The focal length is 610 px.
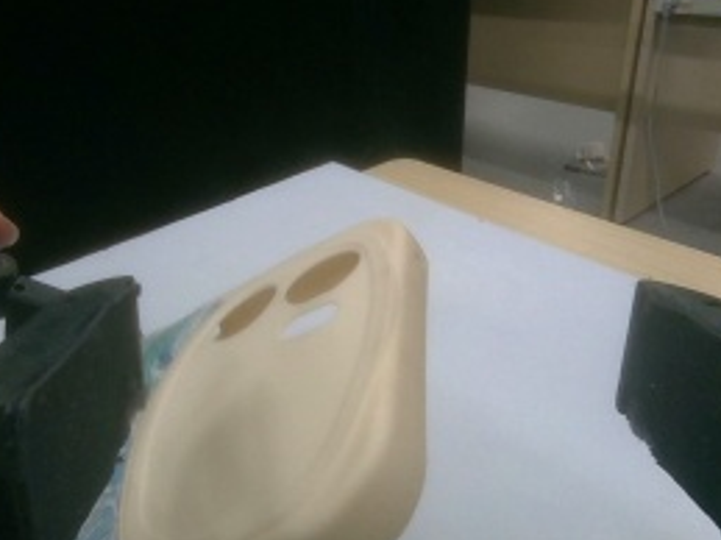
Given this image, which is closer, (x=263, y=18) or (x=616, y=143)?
(x=263, y=18)

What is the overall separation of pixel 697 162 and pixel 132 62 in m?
1.801

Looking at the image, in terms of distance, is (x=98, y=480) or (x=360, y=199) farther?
(x=360, y=199)

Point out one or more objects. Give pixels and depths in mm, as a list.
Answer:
- case [293,421]: 95 mm

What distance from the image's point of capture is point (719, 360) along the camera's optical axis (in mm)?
80

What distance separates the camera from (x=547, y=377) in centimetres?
34.0

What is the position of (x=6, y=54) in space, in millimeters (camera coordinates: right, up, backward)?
(-509, 311, -838)

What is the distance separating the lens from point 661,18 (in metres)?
1.528

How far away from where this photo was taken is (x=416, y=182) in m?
0.623

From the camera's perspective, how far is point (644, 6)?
5.014 feet

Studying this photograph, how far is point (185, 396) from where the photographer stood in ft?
0.401

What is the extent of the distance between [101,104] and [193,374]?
99.2cm

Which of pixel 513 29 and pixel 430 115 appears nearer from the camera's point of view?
pixel 430 115

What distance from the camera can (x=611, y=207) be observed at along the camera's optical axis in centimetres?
184.9

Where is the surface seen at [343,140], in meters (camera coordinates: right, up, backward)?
(-0.046, 0.339, -1.590)

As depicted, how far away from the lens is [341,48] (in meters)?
1.496

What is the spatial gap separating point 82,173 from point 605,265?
85.3cm

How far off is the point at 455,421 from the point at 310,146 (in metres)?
1.242
